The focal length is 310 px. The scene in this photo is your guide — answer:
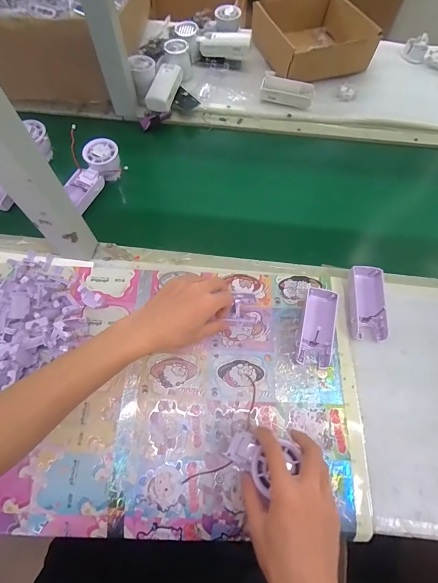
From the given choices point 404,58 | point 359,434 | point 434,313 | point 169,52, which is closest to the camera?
point 359,434

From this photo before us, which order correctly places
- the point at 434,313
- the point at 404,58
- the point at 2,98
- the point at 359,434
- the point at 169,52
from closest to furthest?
1. the point at 2,98
2. the point at 359,434
3. the point at 434,313
4. the point at 169,52
5. the point at 404,58

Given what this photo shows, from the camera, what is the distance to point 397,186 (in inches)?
26.25

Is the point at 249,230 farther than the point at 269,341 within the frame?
Yes

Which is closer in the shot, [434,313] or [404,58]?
[434,313]

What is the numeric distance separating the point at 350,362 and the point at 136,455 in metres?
0.308

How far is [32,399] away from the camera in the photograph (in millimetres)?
290

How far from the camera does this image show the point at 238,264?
503 mm

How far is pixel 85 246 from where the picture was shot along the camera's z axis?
46.9 cm

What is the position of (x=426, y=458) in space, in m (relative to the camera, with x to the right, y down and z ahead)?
(0.266, 0.214, 0.397)

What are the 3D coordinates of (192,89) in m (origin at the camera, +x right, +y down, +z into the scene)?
(-0.054, -0.415, 0.635)

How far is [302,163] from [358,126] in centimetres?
12.6

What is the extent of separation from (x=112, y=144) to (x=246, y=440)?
509 mm

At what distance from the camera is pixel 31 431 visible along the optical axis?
285 mm

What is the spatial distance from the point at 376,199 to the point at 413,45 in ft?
1.197

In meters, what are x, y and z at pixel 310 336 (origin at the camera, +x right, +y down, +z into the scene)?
(0.129, 0.064, 0.439)

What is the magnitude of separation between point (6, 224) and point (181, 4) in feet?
3.348

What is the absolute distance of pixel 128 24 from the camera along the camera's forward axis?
60.9 cm

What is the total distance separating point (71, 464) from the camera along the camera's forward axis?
14.81 inches

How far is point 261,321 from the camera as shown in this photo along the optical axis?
0.453 m

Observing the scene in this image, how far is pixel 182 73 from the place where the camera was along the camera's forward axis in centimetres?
62.8

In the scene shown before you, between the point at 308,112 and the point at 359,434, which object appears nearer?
the point at 359,434

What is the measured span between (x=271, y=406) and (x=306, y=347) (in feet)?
0.310
